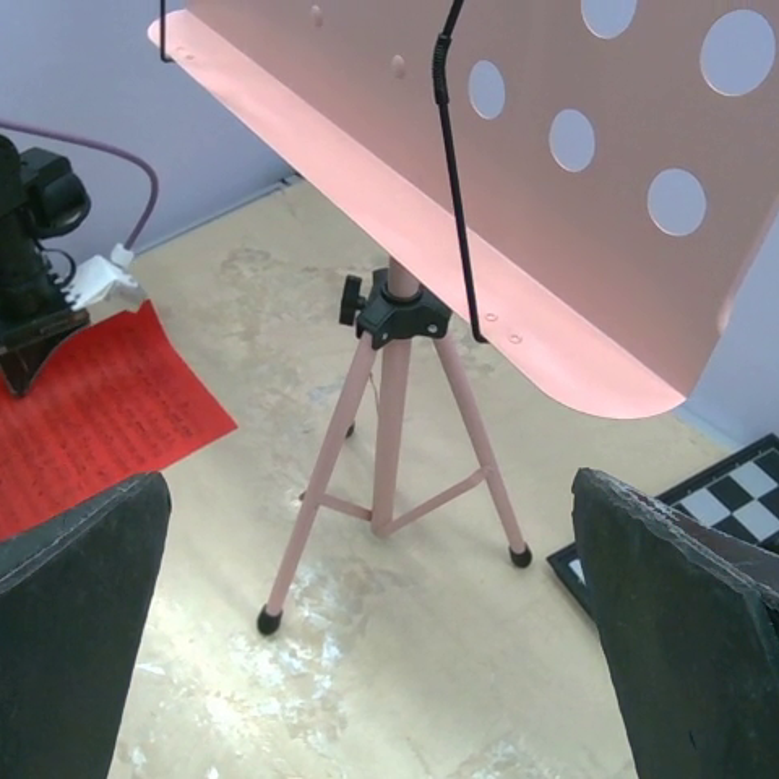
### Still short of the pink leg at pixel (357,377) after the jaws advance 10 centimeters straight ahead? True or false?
true

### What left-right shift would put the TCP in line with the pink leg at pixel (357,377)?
left 0.8 centimeters

